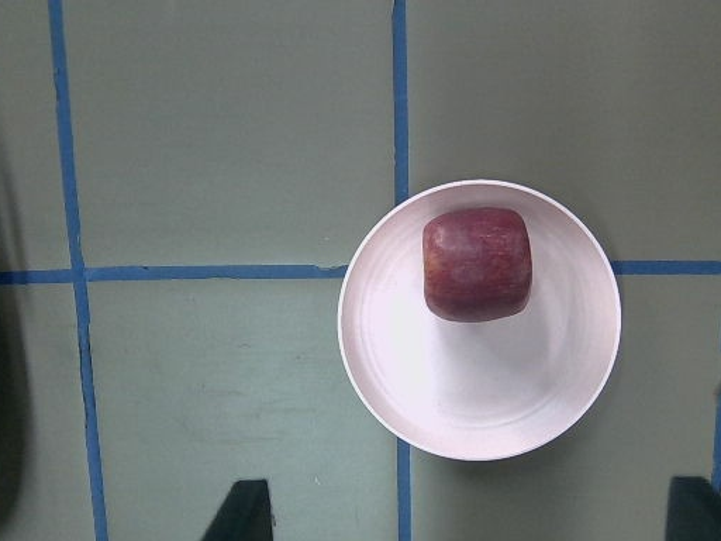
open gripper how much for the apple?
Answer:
65 mm.
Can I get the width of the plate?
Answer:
196 mm.
